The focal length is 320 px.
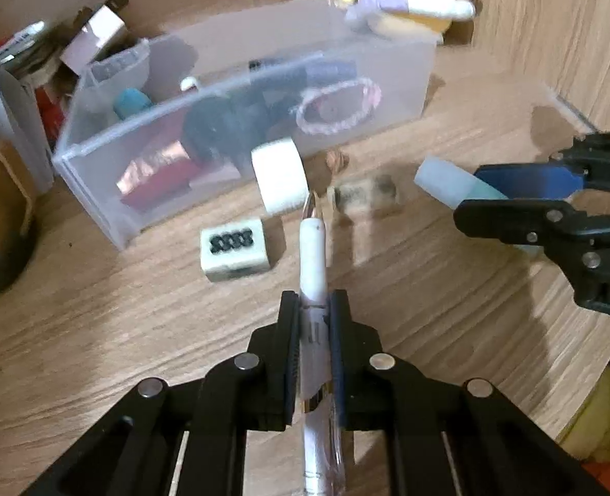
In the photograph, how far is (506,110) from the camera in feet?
0.792

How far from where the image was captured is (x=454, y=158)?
0.206 metres

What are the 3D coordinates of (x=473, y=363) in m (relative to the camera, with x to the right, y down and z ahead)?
(0.079, 0.056, 0.127)

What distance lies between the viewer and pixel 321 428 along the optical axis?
0.104 m

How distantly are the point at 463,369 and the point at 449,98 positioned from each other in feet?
0.806

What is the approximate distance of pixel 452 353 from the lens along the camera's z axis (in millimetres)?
132

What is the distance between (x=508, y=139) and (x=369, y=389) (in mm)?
247

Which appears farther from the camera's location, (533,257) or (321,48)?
(321,48)

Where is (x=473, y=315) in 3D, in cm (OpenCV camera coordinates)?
(8.4, 3.5, 14.1)

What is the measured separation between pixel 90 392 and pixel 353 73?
241 millimetres

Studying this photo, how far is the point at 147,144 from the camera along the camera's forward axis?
0.467 feet

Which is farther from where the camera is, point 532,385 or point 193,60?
point 193,60

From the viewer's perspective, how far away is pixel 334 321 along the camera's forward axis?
0.328 feet

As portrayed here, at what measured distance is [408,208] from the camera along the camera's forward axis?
18.2 centimetres

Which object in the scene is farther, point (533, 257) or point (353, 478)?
point (533, 257)

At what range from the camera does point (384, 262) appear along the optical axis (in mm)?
164

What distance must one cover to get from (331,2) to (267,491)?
15.30 inches

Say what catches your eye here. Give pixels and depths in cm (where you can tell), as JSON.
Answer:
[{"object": "clear plastic bin", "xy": [120, 227]}, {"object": "clear brownish block", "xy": [367, 194]}, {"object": "white pen", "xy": [312, 259], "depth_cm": 12.7}, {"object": "white tape roll", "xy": [279, 181], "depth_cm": 15.9}]
